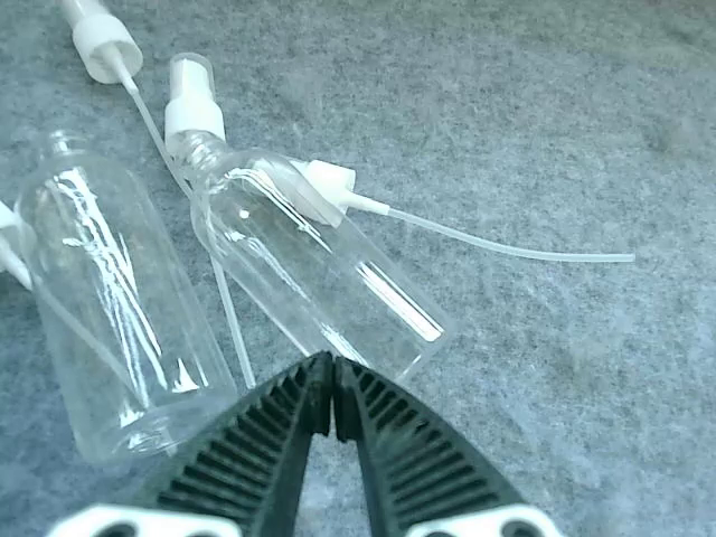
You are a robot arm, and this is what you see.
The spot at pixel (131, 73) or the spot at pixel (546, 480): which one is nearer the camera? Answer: The spot at pixel (546, 480)
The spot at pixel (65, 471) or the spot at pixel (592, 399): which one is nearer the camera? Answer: The spot at pixel (65, 471)
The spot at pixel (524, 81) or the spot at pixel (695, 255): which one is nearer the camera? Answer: The spot at pixel (695, 255)
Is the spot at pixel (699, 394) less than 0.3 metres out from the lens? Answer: Yes
